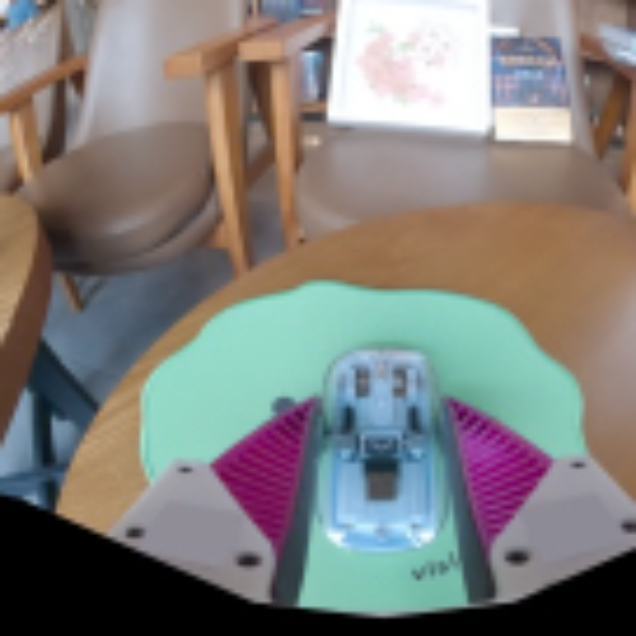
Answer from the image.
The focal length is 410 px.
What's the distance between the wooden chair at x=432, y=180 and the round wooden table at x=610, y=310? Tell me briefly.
359 mm
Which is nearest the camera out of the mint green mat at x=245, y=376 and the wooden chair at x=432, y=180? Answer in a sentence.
The mint green mat is nearer the lens.
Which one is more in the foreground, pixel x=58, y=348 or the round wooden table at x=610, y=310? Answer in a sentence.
That would be the round wooden table at x=610, y=310.
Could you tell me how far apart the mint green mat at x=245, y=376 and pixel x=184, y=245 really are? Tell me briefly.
Somewhere around 463 mm.
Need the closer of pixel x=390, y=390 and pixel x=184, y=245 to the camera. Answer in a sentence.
The closer one is pixel x=390, y=390.
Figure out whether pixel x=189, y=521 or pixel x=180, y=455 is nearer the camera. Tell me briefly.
Closer: pixel x=189, y=521
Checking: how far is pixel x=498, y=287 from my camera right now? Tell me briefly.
266 mm from the camera.
